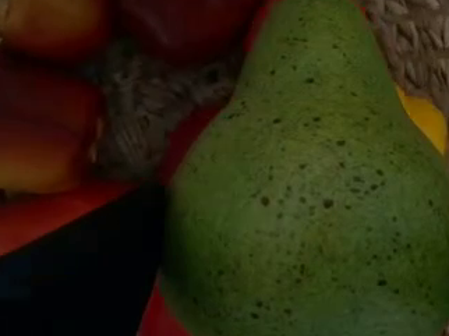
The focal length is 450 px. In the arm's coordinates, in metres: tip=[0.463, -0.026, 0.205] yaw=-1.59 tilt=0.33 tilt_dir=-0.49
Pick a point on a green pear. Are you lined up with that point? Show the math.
Green pear: pixel (310, 187)
Spot straight below the gripper: (321, 207)
Offset right in the picture: about -0.008 m
Offset up in the picture: about 0.010 m
Picture right, in the arm's axes = (cos(yaw), sin(yaw)) = (cos(-1.59), sin(-1.59)) = (-0.019, -1.000)
Picture up, in the arm's axes = (-sin(yaw), cos(yaw)) = (1.000, -0.019)
Move = offset right * picture right + offset up * picture up = -0.008 * (-0.019, -1.000) + 0.010 * (1.000, -0.019) = (0.010, 0.008) m
Goal = tip + move = (0.463, -0.026) + (0.010, 0.008) = (0.473, -0.018) m
Length of the move = sqrt(0.010^2 + 0.008^2) = 0.013 m
Lined up (within 0.02 m)? 0.013 < 0.02, so yes
